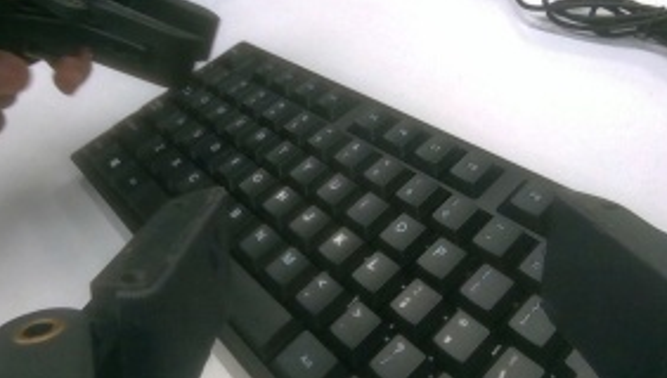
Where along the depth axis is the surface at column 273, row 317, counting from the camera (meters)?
0.181 m.

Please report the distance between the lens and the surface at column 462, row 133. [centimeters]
25.4 cm.

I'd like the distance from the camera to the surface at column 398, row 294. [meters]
0.179 m.

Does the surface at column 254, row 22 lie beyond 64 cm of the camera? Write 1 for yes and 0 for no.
0

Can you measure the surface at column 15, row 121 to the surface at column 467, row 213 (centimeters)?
32.9 cm.

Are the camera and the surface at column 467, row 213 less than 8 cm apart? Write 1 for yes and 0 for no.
0

